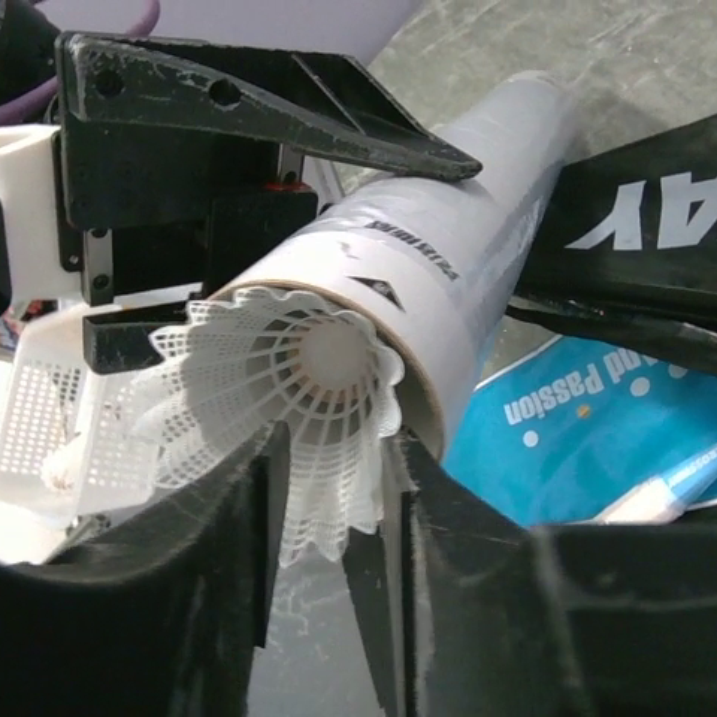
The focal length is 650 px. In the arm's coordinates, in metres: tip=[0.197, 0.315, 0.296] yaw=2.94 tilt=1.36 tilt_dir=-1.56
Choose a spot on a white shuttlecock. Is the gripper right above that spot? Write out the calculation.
White shuttlecock: at (278, 357)
Going straight down, the gripper lands at: (367, 444)
Error right in the image ≈ -0.015 m
Error up in the image ≈ 0.022 m
Image right, in the arm's axes = (cos(yaw), sin(yaw)) = (cos(2.94), sin(2.94)) = (-0.980, 0.200)
Image up, in the arm's axes = (-sin(yaw), cos(yaw)) = (-0.200, -0.980)
Move = error right × image right + error up × image up = -0.015 × (-0.980, 0.200) + 0.022 × (-0.200, -0.980) = (0.010, -0.025) m
Goal = tip + move = (0.197, 0.315) + (0.010, -0.025) = (0.207, 0.290) m
Distance to move = √(0.010² + (-0.025)²) = 0.027 m
Lined up (within 0.02 m)? 0.027 ≥ 0.02, so no
